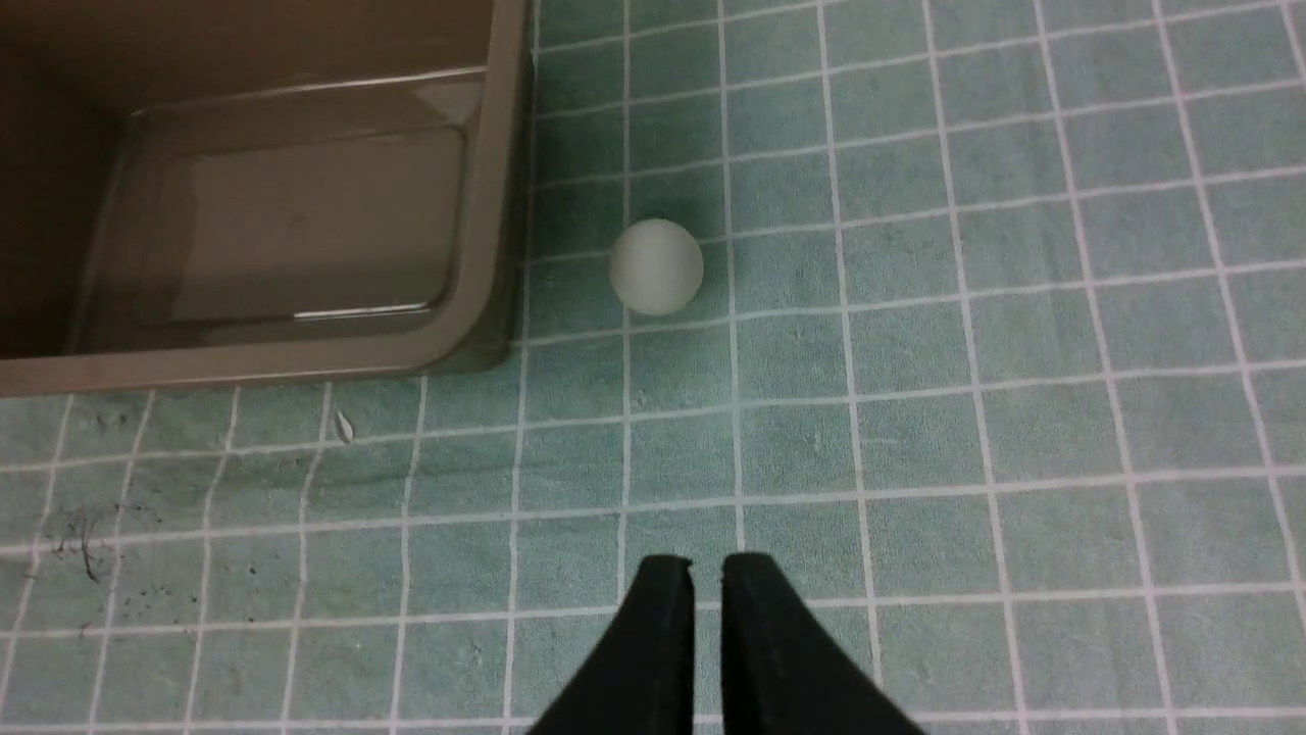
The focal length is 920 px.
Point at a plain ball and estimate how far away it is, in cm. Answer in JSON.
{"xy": [656, 266], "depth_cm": 38.1}
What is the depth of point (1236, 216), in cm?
36.8
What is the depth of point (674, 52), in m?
0.46
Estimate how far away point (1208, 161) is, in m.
0.38
